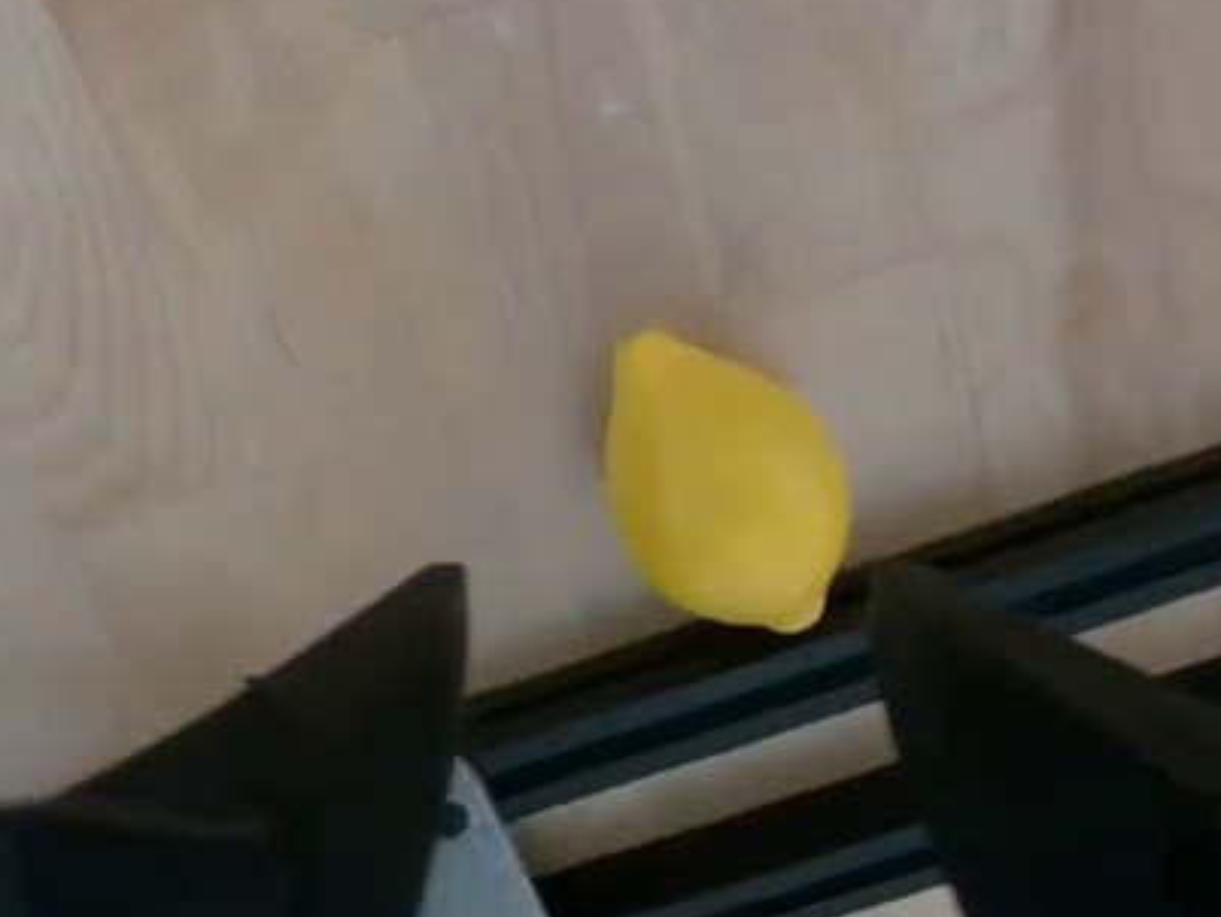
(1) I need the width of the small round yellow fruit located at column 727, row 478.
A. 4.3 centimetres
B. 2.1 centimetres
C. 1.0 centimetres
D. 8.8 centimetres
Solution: A.
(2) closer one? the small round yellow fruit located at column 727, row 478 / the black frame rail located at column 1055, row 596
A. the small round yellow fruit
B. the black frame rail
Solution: A.
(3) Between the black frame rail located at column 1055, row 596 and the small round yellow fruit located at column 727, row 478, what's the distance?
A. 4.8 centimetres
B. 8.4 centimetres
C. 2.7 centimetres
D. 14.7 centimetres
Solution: B.
